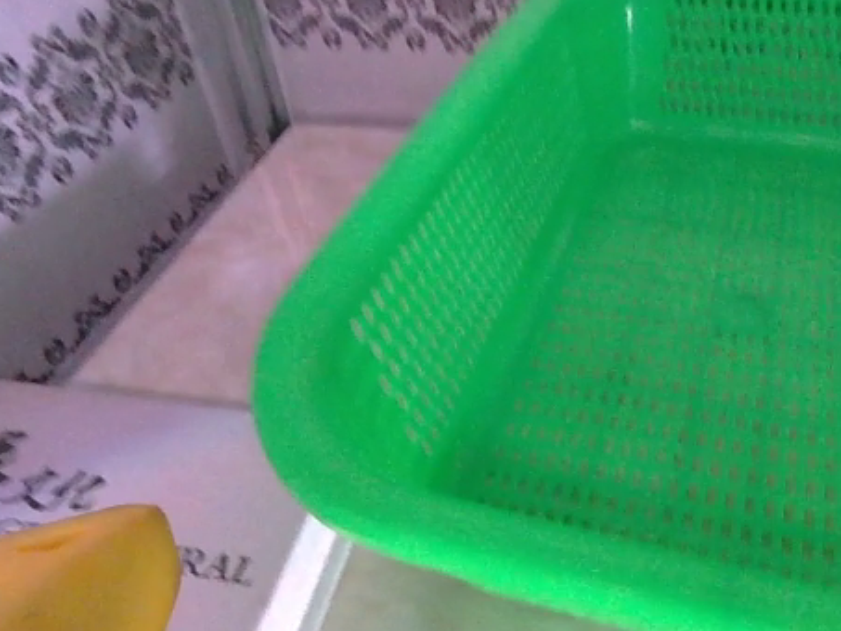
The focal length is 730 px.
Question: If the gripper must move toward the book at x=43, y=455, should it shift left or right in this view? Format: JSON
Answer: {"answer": "left"}

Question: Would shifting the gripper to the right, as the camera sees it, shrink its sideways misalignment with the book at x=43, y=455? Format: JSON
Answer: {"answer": "no"}

